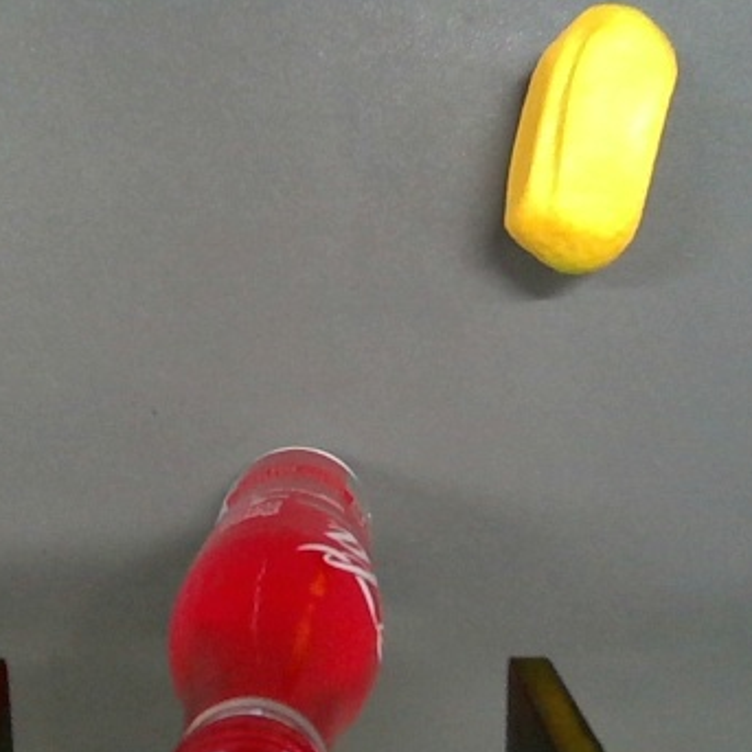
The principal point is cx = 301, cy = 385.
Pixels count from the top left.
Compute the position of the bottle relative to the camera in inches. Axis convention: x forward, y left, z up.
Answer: (6.2, 0.2, -2.2)
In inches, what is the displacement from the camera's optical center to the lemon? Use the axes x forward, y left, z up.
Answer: (9.7, -3.3, 2.9)
